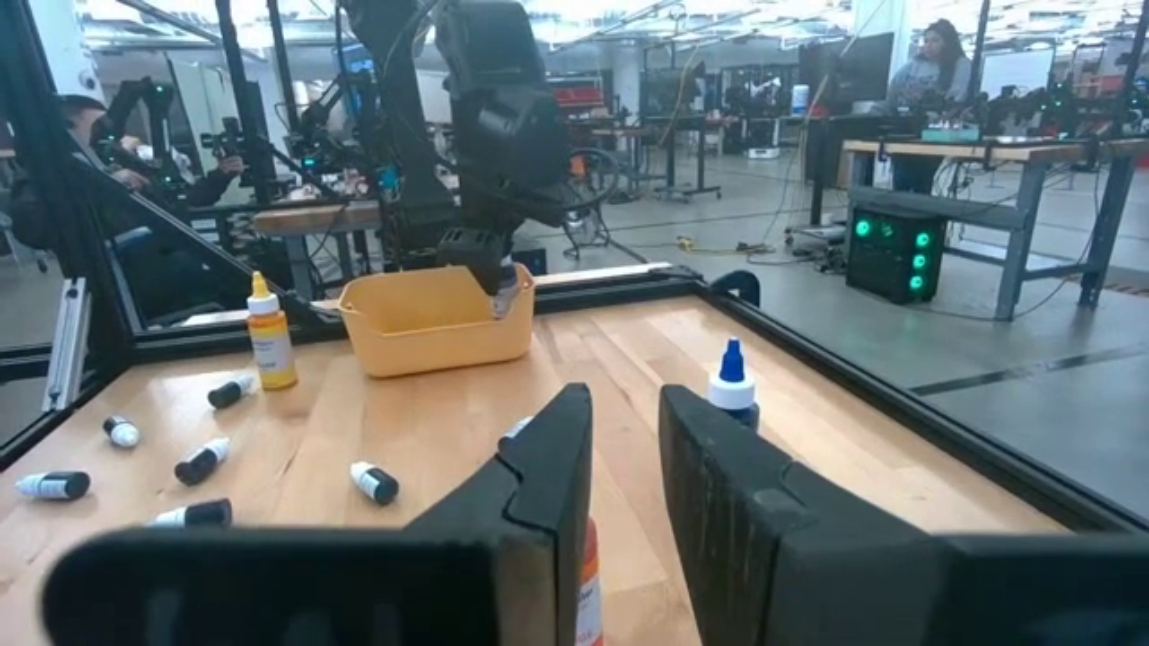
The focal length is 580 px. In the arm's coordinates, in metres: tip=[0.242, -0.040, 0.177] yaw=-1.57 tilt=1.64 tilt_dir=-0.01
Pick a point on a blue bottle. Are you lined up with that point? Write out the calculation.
Blue bottle: pixel (731, 386)
Going straight down, the gripper lands: below the image
Offset right in the image ≈ 0.078 m
Offset up in the image ≈ 0.222 m
Image right, in the arm's axes = (cos(yaw), sin(yaw)) = (cos(-1.57), sin(-1.57)) = (0.001, -1.000)
Image up, in the arm's axes = (-sin(yaw), cos(yaw)) = (1.000, 0.001)
Move = offset right × image right + offset up × image up = 0.078 × (0.001, -1.000) + 0.222 × (1.000, 0.001) = (0.222, -0.078) m
Target = tip + move = (0.242, -0.040) + (0.222, -0.078) = (0.464, -0.118) m
Length of the move = √(0.222² + (-0.078)²) = 0.235 m
Lined up (within 0.02 m)? 0.235 ≥ 0.02, so no
